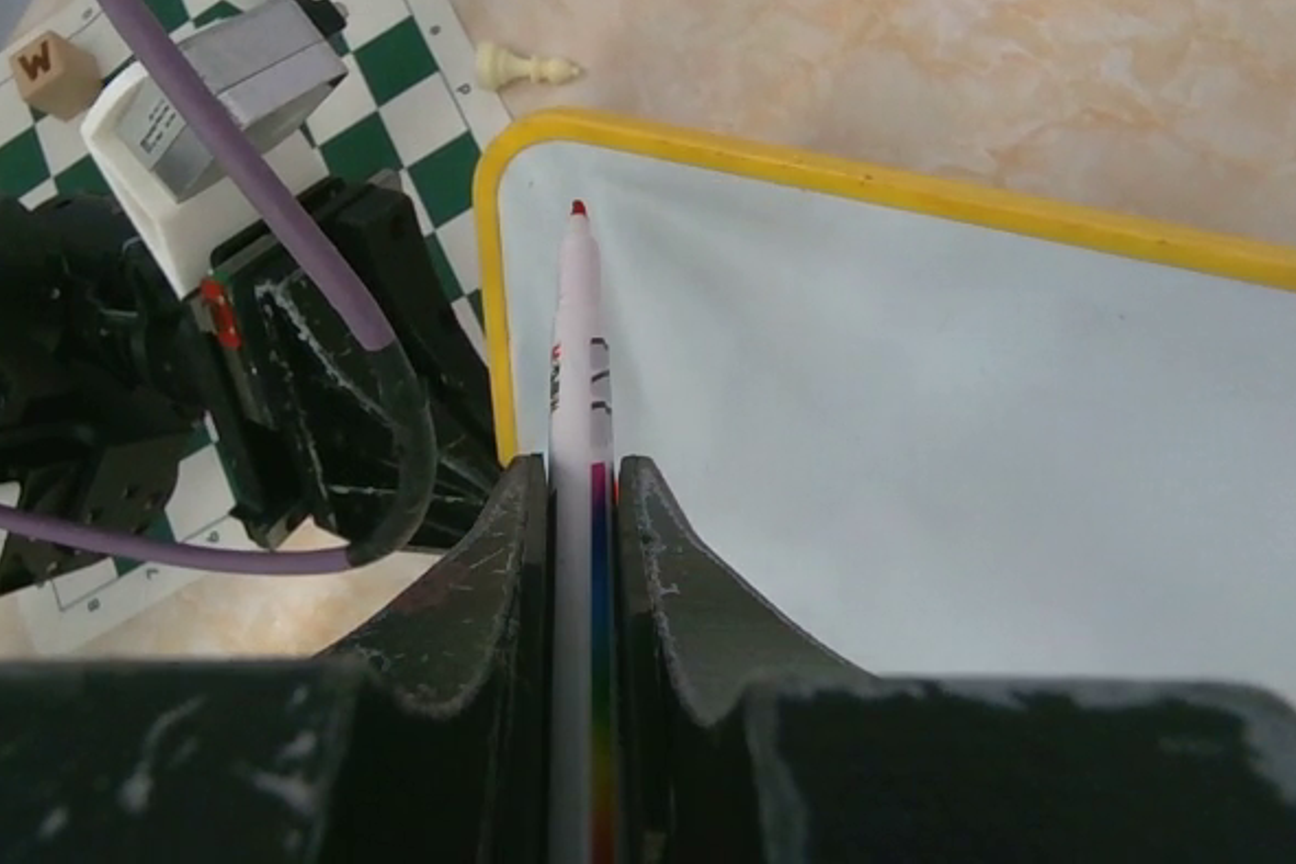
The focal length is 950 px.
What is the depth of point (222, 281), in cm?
23.9
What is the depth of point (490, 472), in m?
0.271
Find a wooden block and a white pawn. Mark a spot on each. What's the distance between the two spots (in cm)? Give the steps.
Wooden block: pixel (53, 69), depth ≈ 49.6 cm
White pawn: pixel (505, 64), depth ≈ 45.2 cm
Offset across the image ≈ 24.5 cm
Depth offset = 49.6 - 45.2 = 4.4 cm
Total distance = √(offset across the image² + depth offset²) = √(24.5² + 4.4²) = 24.9 cm
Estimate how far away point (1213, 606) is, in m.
0.201
